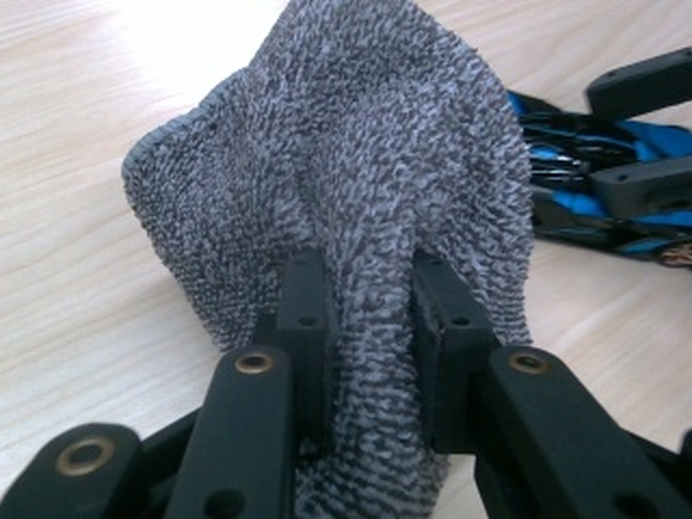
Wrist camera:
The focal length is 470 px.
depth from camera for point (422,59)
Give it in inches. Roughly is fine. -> 4 in
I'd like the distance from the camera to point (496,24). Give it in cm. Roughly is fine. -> 29 cm
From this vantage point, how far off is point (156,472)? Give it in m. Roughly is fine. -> 0.06 m
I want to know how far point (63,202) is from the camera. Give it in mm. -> 193 mm
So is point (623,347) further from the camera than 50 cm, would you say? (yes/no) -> no
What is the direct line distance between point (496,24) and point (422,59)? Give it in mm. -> 239 mm
